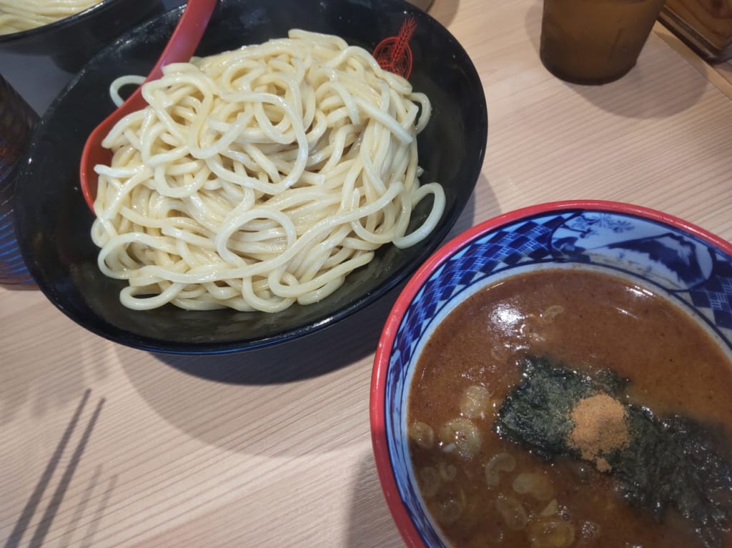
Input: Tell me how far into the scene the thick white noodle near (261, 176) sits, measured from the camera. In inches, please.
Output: 13.6 in
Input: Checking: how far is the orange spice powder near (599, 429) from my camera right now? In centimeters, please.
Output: 25.1 cm
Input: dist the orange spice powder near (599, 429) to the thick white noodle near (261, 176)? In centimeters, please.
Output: 19.5 cm
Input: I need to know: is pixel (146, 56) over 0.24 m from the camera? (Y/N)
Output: Y
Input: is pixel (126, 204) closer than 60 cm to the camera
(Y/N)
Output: Y
